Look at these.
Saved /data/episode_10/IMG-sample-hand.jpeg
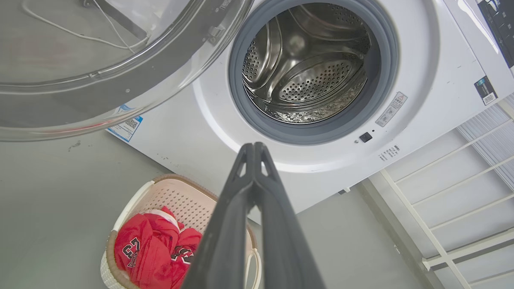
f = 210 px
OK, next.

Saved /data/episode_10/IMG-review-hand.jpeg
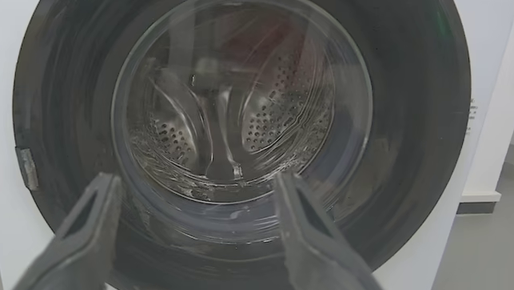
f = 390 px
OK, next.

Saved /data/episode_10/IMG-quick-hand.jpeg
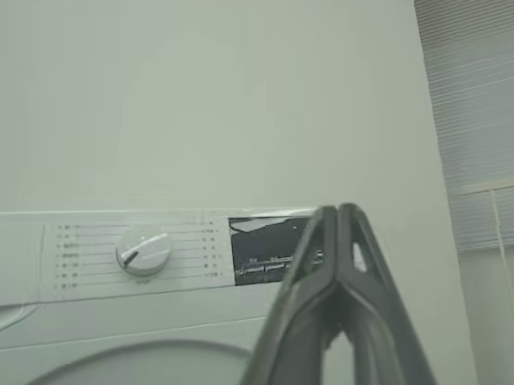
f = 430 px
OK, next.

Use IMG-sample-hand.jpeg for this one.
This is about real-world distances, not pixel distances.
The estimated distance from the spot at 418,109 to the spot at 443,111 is 52 millimetres.
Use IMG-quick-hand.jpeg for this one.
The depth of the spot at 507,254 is 1645 millimetres.
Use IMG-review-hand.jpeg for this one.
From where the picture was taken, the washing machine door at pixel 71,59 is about 374 millimetres away.
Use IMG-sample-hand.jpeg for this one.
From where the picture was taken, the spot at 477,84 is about 390 millimetres away.
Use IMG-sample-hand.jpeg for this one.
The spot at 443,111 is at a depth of 427 millimetres.
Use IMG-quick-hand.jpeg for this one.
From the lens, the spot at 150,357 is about 485 millimetres away.
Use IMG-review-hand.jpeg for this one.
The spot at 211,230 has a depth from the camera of 519 millimetres.
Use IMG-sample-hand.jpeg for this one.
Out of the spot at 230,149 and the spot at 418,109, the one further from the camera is the spot at 230,149.
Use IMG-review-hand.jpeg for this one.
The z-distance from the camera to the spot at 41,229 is 448 millimetres.
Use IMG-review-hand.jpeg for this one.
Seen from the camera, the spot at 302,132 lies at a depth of 526 millimetres.
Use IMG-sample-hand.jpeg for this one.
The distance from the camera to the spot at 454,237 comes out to 1469 millimetres.
